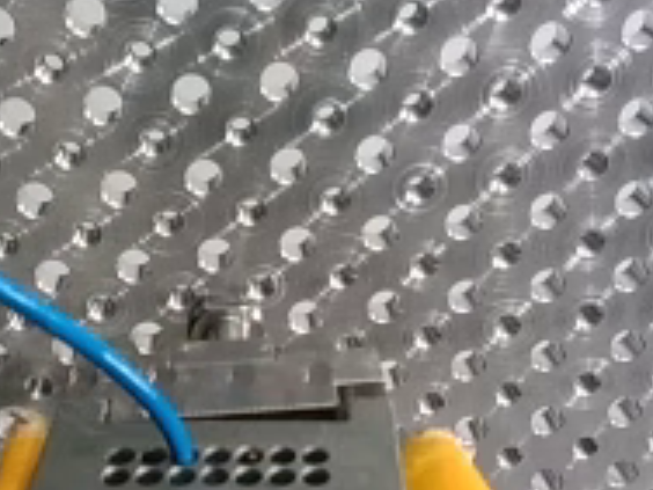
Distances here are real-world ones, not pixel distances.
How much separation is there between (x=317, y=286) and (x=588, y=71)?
7.8cm

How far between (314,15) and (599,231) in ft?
0.283

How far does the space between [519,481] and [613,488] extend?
0.083 ft

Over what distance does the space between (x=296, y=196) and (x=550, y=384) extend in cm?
8.4

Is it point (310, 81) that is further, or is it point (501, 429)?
point (501, 429)

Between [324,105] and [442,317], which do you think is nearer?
[324,105]

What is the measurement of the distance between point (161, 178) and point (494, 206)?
0.078 metres

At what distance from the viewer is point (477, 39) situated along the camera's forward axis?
0.235 m

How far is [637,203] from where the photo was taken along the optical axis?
0.838ft

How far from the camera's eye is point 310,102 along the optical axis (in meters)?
0.237

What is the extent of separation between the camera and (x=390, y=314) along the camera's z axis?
260 millimetres

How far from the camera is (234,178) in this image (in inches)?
9.53

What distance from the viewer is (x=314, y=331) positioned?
26.1cm

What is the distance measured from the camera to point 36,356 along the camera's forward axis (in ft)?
0.834

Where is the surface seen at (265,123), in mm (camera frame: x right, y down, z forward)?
(-14, -27, 238)

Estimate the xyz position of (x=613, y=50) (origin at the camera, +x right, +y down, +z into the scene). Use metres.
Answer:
(0.062, -0.042, 0.240)

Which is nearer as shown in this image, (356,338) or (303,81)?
(303,81)

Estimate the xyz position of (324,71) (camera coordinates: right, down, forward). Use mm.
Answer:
(-1, -38, 234)

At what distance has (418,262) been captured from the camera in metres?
0.255

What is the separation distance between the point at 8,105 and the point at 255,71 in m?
0.055

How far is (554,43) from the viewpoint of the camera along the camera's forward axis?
0.238 meters
